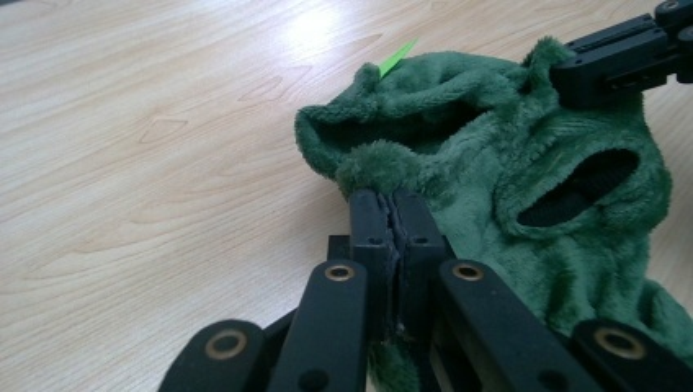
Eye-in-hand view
Does the gap between the lens and point (389,276) exceed 40 mm? Write 1 for yes and 0 for no.
1
Of point (616,263) and point (108,77), which lies nearer to the camera? Answer in a sentence.
Of point (616,263) and point (108,77), the camera is closer to point (616,263).
does the camera sit more than 69 mm from point (532,151)
Write 1 for yes and 0 for no.
1
Camera-to-point (419,66) range? Tell me briefly.
The depth at point (419,66) is 168 mm.
